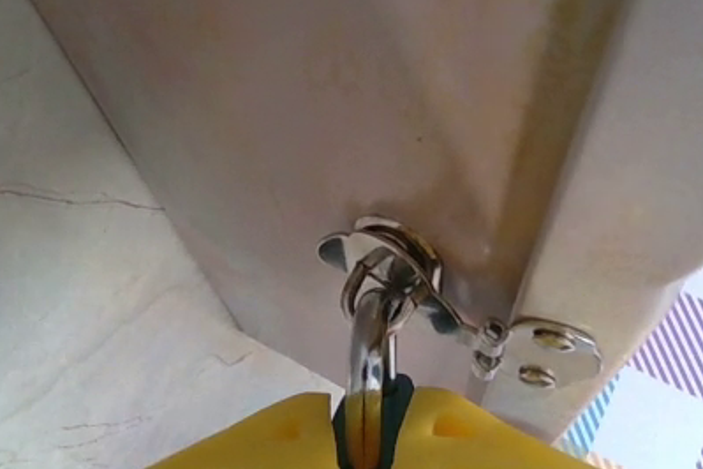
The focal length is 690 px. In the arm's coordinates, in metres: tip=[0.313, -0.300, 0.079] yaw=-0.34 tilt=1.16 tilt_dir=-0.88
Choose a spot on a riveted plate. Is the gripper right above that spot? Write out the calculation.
Riveted plate: at (540, 353)
Where the gripper would land: (27, 260)
Gap right in the picture ≈ 0.019 m
Gap up in the picture ≈ 0.003 m
Picture right, in the arm's axes = (cos(yaw), sin(yaw)) = (cos(-0.34), sin(-0.34)) = (0.943, -0.333)
Picture up, in the arm's axes = (-sin(yaw), cos(yaw)) = (0.333, 0.943)
Move = gap right × picture right + gap up × picture up = 0.019 × (0.943, -0.333) + 0.003 × (0.333, 0.943) = (0.019, -0.003) m
Goal = tip + move = (0.313, -0.300) + (0.019, -0.003) = (0.332, -0.303) m
Length of the move = √(0.019² + (-0.003)²) = 0.019 m
Lined up (within 0.02 m)? 0.019 < 0.02, so yes
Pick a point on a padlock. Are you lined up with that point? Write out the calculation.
Padlock: at (367, 353)
Where the gripper would land: (27, 260)
Gap right in the picture ≈ 0.004 m
Gap up in the picture ≈ 0.014 m (measured parallel to the ground, though from here the point appears below the landing spot)
Picture right, in the arm's axes = (cos(yaw), sin(yaw)) = (cos(-0.34), sin(-0.34)) = (0.943, -0.333)
Picture up, in the arm's axes = (-sin(yaw), cos(yaw)) = (0.333, 0.943)
Move = gap right × picture right + gap up × picture up = 0.004 × (0.943, -0.333) + 0.014 × (0.333, 0.943) = (0.008, 0.012) m
Goal = tip + move = (0.313, -0.300) + (0.008, 0.012) = (0.321, -0.288) m
Length of the move = √(0.008² + 0.012²) = 0.014 m
Lined up (within 0.02 m)? 0.014 < 0.02, so yes
